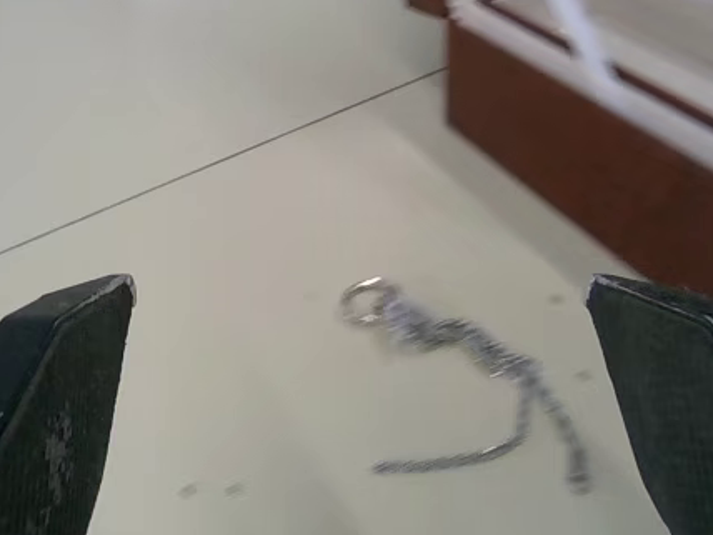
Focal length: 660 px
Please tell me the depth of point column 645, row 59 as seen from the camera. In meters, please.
0.227 m.
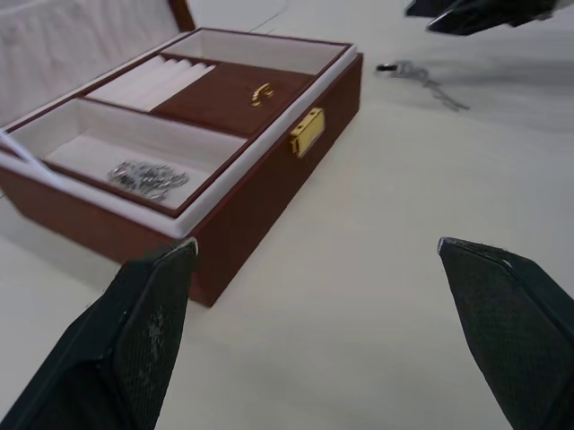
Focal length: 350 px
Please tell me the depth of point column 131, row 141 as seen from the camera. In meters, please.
0.232 m.
